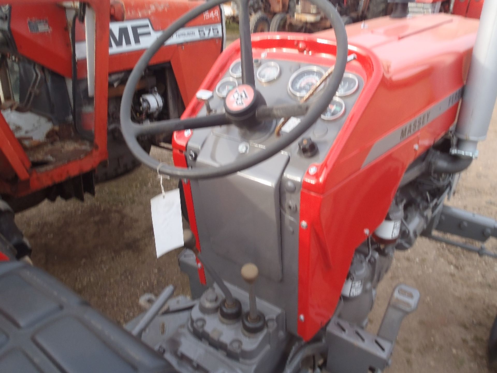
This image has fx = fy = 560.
How far should the jaws open to grab the white paper tag at (167, 222)?

~6.2 centimeters.

the depth at the tag string at (161, 178)?

~113.3 centimeters.

camera to the white paper tag at (167, 222) distance pls

~115.8 centimeters.

Looking at this picture, how long is the white paper tag at (167, 222)?

~12.5 centimeters.

